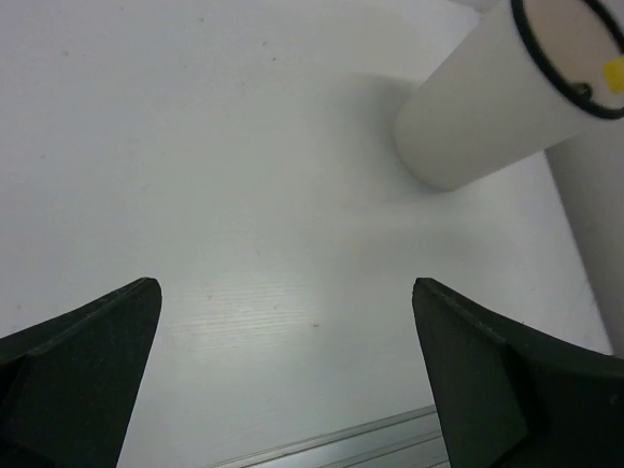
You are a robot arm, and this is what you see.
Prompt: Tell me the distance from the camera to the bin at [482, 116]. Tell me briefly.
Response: Close to 49.1 centimetres.

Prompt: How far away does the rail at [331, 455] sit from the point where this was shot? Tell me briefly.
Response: Approximately 44.9 centimetres.

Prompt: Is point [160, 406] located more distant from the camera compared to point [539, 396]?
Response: Yes

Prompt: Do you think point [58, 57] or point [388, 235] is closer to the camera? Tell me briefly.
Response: point [58, 57]

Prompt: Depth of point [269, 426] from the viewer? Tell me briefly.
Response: About 42.9 centimetres from the camera.

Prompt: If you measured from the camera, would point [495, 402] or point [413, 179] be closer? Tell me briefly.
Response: Pretty sure it's point [495, 402].

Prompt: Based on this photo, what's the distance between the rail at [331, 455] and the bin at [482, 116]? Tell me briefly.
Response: 41.7 centimetres or so.

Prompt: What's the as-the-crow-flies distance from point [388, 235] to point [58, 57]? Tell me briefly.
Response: They're about 44.9 centimetres apart.

